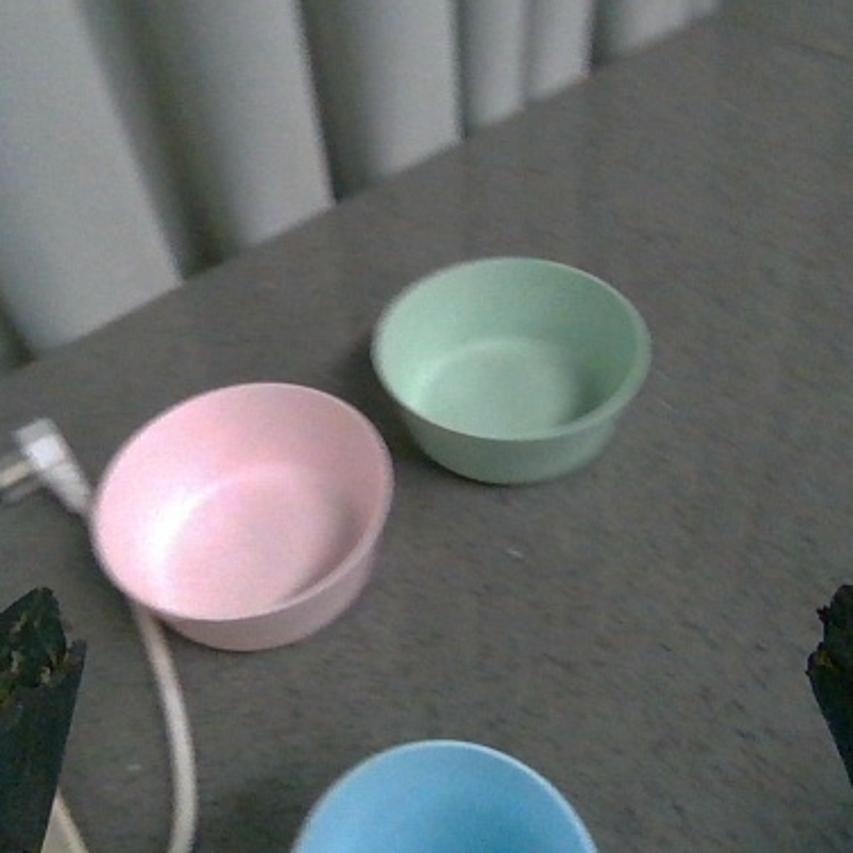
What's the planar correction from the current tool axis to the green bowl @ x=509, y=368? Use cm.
Right: 7.2 centimetres and down: 13.8 centimetres.
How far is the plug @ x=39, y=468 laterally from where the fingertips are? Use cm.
Left: 14.9 centimetres.
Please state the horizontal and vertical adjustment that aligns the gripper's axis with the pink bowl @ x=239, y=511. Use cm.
Left: 5.6 centimetres and down: 17.3 centimetres.
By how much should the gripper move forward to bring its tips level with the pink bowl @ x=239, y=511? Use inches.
9.9 inches.
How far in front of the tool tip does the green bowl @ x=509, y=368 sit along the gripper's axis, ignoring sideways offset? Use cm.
32.3 centimetres.
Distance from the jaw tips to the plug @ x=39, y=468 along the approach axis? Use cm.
26.7 centimetres.
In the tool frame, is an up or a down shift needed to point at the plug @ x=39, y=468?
Down.
